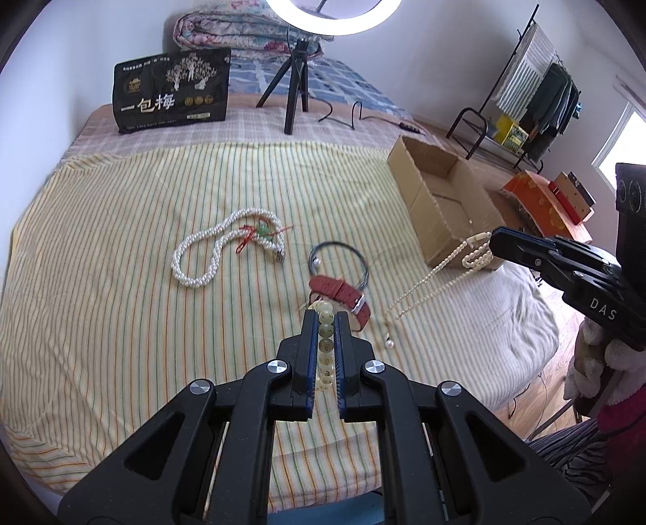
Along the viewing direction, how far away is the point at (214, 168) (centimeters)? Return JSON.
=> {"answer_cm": 32.0}
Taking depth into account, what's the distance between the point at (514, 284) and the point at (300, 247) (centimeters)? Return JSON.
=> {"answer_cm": 39.6}
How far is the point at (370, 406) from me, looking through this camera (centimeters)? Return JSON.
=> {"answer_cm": 6.6}
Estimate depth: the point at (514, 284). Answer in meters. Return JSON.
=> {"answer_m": 0.363}
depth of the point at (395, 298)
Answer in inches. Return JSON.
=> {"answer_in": 11.0}
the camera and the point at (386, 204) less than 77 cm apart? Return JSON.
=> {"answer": true}
